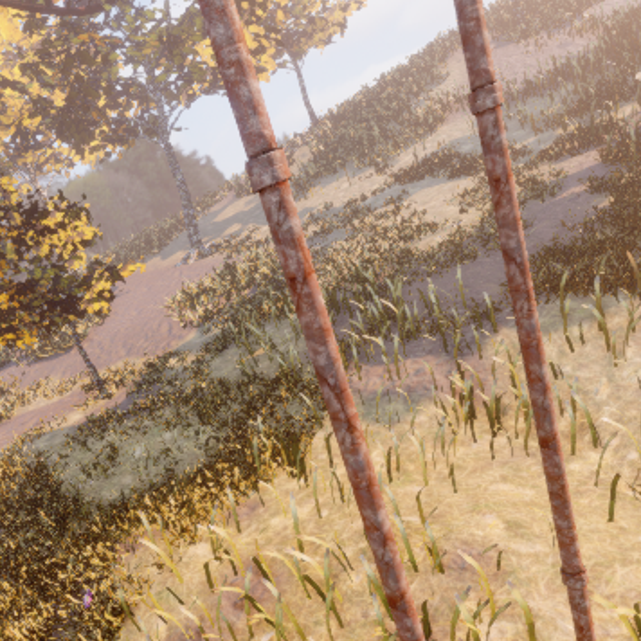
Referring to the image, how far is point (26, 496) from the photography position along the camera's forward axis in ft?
43.4

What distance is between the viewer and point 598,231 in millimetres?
16550

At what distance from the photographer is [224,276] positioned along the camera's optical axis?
2652 centimetres

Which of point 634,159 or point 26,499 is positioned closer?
point 26,499

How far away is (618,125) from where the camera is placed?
22856 mm

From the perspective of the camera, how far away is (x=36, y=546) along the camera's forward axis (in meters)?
11.6

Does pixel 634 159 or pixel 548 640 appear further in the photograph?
pixel 634 159

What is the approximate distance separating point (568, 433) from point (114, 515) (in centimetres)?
880

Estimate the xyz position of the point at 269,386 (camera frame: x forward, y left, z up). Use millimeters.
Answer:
(14694, 1368, -1742)

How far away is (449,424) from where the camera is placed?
11.8 metres

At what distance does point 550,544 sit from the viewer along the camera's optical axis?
7364 millimetres

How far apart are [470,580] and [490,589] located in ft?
2.09

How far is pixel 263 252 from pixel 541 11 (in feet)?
91.1

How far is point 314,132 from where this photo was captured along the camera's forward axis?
47.4 metres

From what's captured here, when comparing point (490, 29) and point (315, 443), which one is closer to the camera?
point (315, 443)

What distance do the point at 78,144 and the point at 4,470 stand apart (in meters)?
27.5

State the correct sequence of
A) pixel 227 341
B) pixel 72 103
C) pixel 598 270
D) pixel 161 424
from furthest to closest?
1. pixel 72 103
2. pixel 227 341
3. pixel 161 424
4. pixel 598 270

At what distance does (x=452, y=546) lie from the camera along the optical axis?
7.59m

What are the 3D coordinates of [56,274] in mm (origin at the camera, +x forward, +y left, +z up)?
(18733, 8866, 1506)

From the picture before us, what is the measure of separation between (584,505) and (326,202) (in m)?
25.5

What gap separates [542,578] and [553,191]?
15.5 metres

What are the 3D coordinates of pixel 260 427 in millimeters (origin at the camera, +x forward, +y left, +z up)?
(12241, 1338, -2356)

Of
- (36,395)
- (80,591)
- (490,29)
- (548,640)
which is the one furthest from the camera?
(490,29)
